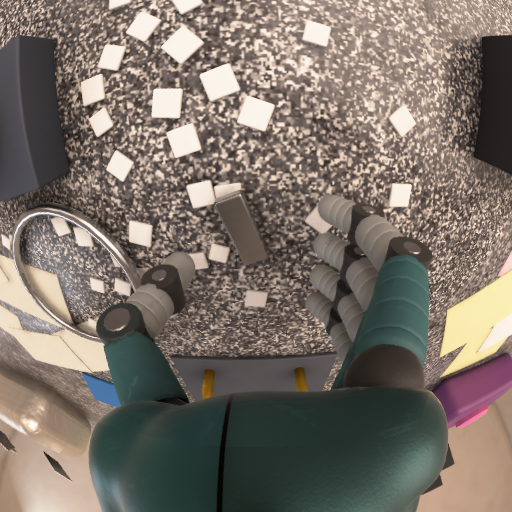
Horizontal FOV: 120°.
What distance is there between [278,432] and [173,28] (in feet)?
0.540

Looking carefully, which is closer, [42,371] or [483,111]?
[483,111]

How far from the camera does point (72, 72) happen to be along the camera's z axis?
0.089 metres

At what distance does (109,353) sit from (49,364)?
415 mm

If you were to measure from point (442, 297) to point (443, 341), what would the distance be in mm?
105

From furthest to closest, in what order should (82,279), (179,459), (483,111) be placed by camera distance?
(82,279)
(483,111)
(179,459)

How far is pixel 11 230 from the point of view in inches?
5.85

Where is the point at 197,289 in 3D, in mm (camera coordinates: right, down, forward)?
(-46, 26, 186)

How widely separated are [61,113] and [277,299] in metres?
0.213

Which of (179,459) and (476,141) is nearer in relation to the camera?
(179,459)

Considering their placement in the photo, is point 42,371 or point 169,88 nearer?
point 169,88

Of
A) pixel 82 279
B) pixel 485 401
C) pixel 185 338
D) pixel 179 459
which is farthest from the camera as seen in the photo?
pixel 485 401

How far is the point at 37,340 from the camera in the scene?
0.246 m

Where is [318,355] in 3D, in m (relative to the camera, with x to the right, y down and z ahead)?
(0.066, 0.105, 0.236)

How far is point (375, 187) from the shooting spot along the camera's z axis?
5.50 inches

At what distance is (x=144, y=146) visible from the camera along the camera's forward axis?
0.406ft

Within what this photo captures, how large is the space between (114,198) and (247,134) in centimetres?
9.6

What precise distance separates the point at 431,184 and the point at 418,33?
0.105 metres

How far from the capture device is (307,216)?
15.0 centimetres

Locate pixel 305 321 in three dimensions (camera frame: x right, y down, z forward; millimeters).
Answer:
(44, 58, 209)

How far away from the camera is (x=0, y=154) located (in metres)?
0.081

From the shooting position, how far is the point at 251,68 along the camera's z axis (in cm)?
10.2

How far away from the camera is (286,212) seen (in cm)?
15.0
